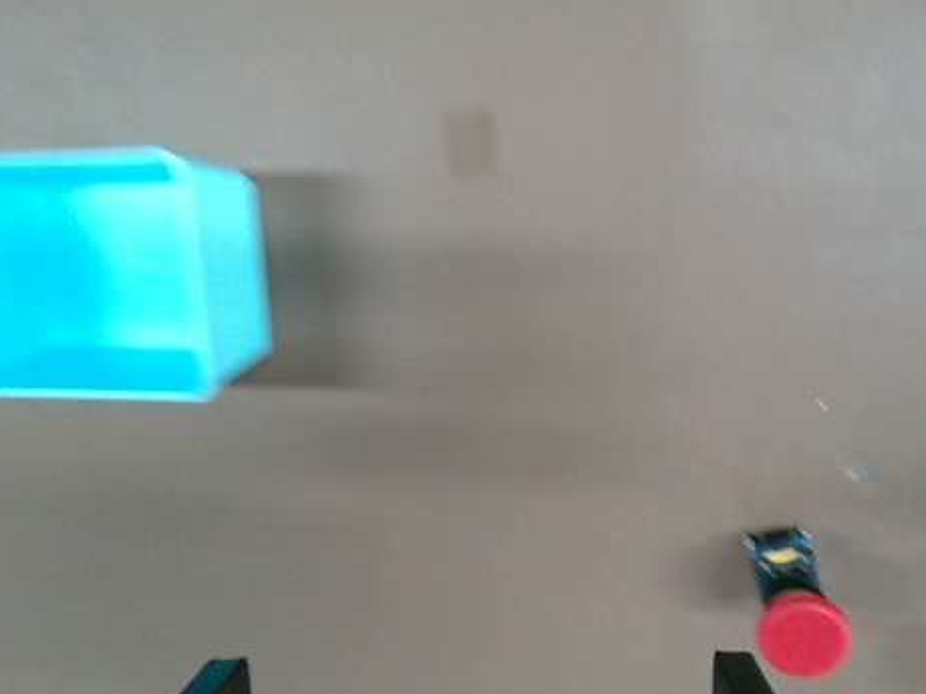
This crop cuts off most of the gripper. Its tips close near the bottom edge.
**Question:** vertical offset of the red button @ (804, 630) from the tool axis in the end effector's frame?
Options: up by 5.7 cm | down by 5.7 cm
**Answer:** down by 5.7 cm

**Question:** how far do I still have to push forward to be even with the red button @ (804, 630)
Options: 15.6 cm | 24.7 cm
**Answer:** 15.6 cm

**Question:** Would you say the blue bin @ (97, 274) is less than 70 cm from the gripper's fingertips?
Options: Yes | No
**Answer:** Yes

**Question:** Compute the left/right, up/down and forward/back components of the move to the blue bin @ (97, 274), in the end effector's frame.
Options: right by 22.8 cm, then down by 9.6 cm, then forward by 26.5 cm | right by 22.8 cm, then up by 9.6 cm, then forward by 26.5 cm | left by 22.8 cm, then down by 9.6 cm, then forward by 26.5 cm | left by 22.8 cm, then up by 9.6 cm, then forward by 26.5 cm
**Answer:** left by 22.8 cm, then up by 9.6 cm, then forward by 26.5 cm

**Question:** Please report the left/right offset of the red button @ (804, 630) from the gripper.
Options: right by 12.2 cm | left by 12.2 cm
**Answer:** right by 12.2 cm

